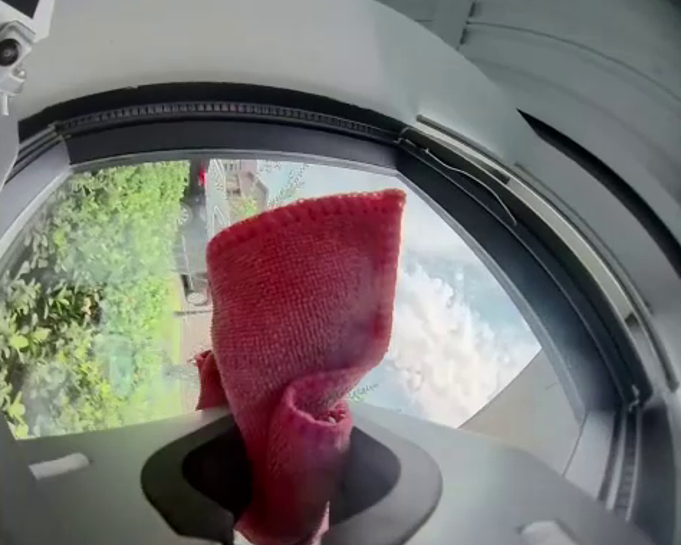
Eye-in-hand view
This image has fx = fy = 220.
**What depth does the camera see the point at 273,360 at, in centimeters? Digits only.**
6.3

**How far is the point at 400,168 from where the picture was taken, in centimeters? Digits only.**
55.0

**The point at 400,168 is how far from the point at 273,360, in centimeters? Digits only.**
59.9

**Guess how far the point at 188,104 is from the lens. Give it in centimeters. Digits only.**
27.3

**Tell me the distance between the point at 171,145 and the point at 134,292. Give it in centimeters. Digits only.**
72.4

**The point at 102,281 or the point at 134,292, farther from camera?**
point at 134,292

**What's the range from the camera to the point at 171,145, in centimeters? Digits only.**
30.3

